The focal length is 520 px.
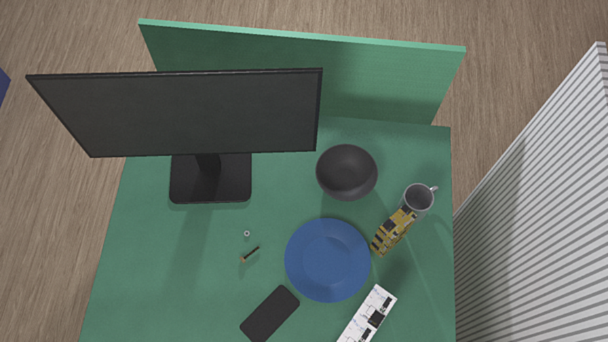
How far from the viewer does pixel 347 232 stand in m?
1.355

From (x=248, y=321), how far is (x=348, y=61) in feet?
2.579

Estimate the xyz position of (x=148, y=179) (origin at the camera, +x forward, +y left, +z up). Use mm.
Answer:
(1419, 423, -23)

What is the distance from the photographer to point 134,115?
1.123 meters

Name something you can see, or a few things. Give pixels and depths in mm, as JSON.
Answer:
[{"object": "bowl", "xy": [346, 172], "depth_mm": 1434}, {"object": "box", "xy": [393, 231], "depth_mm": 1202}, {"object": "plate", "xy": [327, 260], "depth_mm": 1331}, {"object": "monitor", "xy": [190, 121], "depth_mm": 1154}]

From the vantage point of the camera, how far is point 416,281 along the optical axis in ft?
4.322

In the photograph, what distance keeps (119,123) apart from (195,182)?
314 millimetres

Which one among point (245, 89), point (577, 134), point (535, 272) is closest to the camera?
point (245, 89)

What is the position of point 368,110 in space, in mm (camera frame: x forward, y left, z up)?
(1776, -218, 204)

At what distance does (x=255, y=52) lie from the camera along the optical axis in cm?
153.9

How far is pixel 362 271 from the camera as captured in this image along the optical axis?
1.312m

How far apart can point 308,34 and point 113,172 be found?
121.2 cm

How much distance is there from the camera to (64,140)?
7.591 ft

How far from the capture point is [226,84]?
103.0 cm

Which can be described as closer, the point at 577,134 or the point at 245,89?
the point at 245,89

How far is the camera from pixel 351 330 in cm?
112.3

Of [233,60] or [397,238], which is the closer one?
[397,238]

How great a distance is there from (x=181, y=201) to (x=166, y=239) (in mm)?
107
